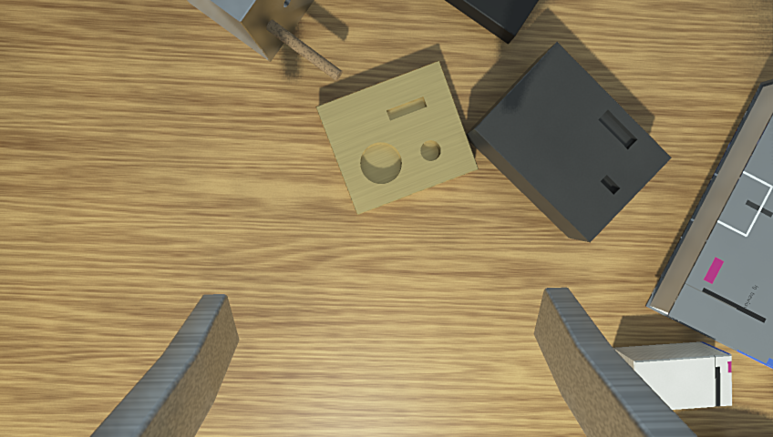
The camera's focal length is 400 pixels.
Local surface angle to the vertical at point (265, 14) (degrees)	0
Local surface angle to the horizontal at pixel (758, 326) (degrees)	0
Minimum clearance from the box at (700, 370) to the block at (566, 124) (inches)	3
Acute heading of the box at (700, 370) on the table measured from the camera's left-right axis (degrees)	3
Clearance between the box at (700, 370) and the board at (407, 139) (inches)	6
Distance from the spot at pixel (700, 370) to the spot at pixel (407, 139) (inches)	9
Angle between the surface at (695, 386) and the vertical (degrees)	90
